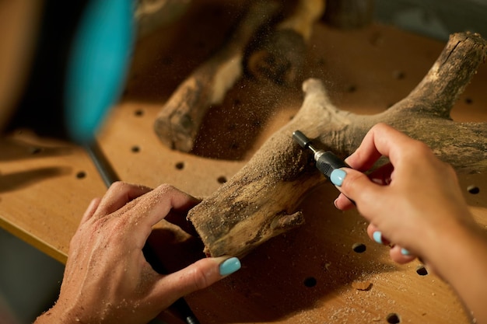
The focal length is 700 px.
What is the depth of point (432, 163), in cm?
50.6
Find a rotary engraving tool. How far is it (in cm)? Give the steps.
Location: (320, 155)
Endpoints: (292, 133), (348, 167)
Size in pixels = sqrt((348 - 292)**2 + (167 - 133)**2) = 66 px
True size ~ 5.5 cm
Distance from the camera = focal length * true size / size in pixels = 700 * 5.5 / 66 = 58.3 cm
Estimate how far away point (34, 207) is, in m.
0.73
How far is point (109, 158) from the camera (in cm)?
77.5
